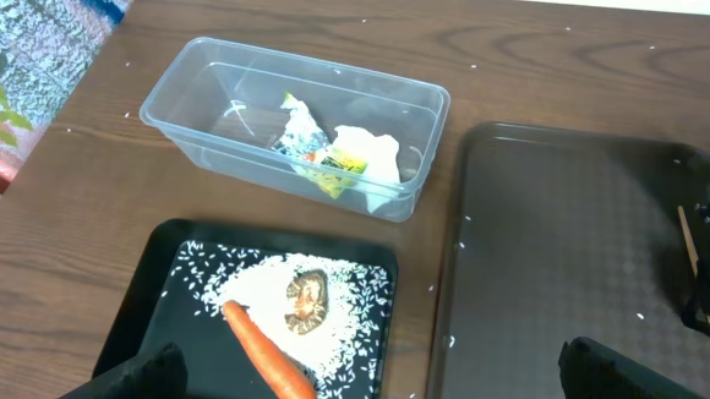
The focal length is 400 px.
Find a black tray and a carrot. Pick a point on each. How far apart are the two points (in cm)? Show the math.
Black tray: at (230, 398), depth ≈ 38.3 cm
Carrot: at (285, 378), depth ≈ 36.5 cm
Difference across the image ≈ 6.4 cm
Depth difference = 38.3 − 36.5 = 1.8 cm
Straight-line distance = √(difference across the image² + depth difference²) = √(6.4² + 1.8²) = 6.6 cm
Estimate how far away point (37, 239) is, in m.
0.477
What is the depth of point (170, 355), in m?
0.090
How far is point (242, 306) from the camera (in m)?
0.416
